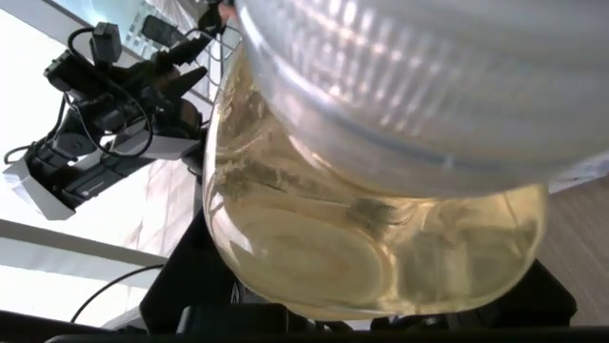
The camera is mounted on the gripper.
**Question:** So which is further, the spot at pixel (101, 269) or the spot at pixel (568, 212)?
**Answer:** the spot at pixel (101, 269)

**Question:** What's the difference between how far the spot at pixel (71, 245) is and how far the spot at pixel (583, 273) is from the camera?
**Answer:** about 0.97 m

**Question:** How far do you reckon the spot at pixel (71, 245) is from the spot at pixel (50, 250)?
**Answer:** about 0.07 m

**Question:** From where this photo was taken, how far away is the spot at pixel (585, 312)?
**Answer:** about 0.31 m

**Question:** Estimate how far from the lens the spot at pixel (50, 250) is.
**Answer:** about 1.25 m

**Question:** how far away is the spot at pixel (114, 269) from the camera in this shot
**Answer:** about 1.41 m

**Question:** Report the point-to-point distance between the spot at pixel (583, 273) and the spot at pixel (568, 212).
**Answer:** about 0.07 m

